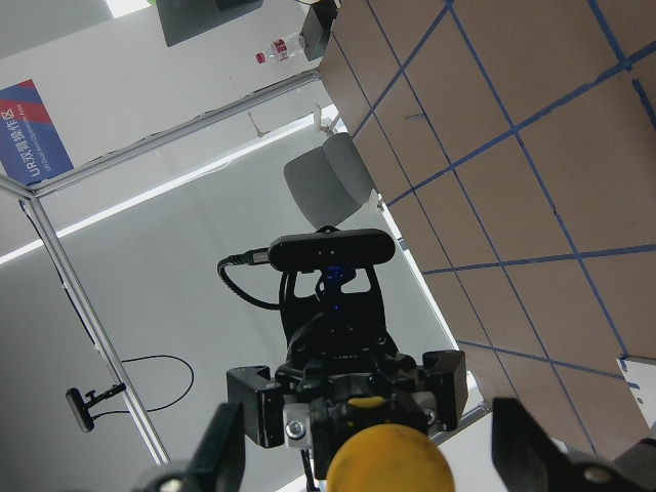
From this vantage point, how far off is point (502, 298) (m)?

1.11 m

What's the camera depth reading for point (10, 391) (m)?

2.32 m

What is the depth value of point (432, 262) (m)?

1.38 m

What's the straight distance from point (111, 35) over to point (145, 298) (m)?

1.44 m

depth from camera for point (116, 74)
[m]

2.57 m

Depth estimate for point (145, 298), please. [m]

2.51 m

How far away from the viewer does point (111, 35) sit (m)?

2.57 m

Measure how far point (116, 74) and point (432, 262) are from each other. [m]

2.11 m

